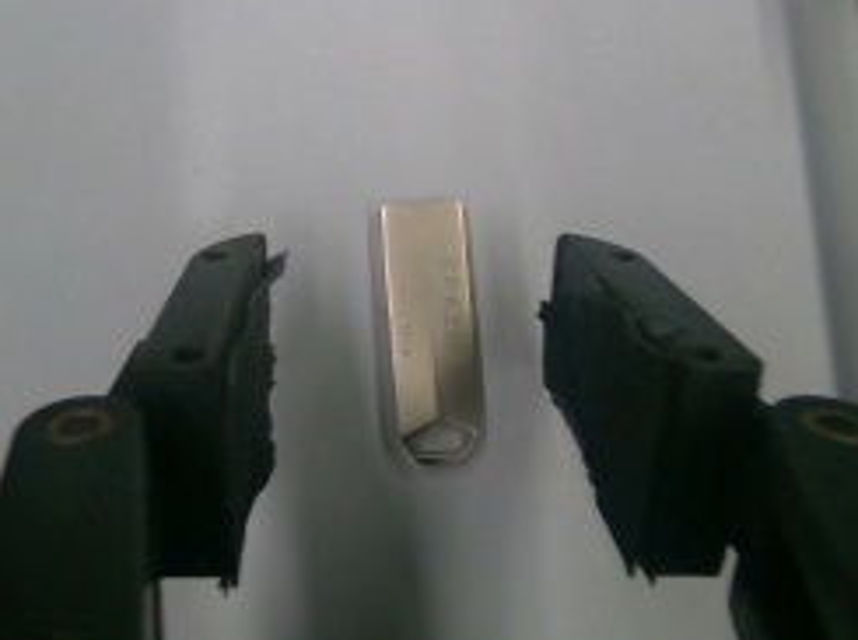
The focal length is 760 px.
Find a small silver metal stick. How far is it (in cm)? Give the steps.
Pixel: (429, 333)
Edge pixels: (426, 200), (438, 462)
Size in pixels = sqrt((438 - 426)^2 + (462 - 200)^2) = 262 px
Physical size: about 3.8 cm
Depth = focal length * physical size / size in pixels = 760 * 3.8 / 262 = 11.0 cm
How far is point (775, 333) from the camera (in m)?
0.113
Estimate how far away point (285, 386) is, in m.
0.114
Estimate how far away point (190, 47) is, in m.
0.119
